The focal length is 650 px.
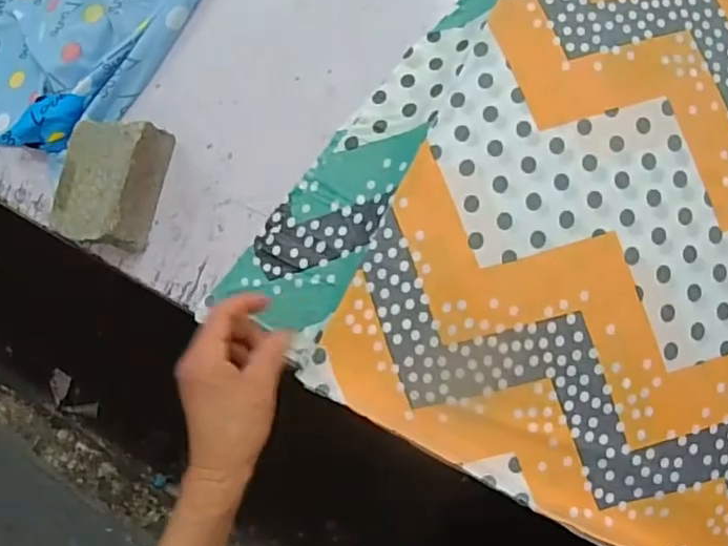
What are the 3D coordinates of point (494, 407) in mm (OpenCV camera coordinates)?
(93, 94, 444)

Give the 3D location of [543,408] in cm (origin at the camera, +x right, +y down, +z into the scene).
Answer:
(12.7, 9.4, 43.7)

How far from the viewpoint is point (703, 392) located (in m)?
0.414

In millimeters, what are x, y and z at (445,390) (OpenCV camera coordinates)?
(58, 83, 453)

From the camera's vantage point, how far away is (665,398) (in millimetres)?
421

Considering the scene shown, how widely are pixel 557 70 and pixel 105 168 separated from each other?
1.179 ft

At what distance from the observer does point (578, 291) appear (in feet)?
1.440

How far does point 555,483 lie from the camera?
1.406 feet

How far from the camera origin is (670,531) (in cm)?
40.8

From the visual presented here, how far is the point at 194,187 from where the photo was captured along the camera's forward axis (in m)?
0.530

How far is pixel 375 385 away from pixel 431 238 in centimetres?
11.3

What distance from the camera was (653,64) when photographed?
43.8 centimetres

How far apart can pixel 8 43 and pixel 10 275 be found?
1.029 metres

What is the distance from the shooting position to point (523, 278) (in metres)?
0.446

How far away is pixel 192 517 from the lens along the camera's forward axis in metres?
0.390
